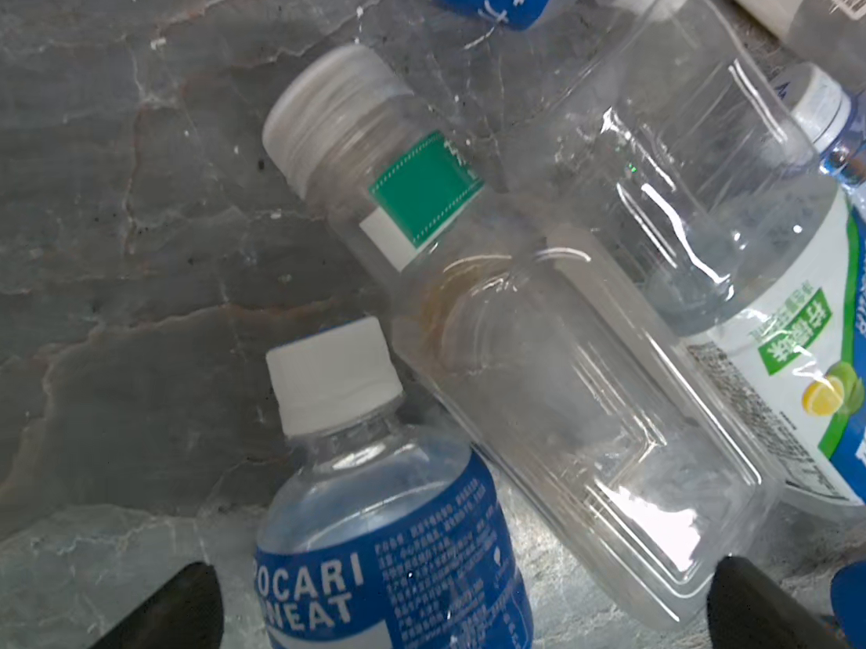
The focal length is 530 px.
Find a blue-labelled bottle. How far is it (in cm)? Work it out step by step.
Pixel: (387, 578)
Endpoints: (262, 603), (510, 539)
Size in pixels = sqrt((510 - 262)^2 + (603 - 539)^2) = 256 px
Real size: about 5.9 cm
Distance from the camera = focal length * real size / size in pixels = 530 * 5.9 / 256 = 12.2 cm
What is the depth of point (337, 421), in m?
0.127
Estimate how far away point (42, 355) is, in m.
0.150
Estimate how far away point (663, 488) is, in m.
0.134
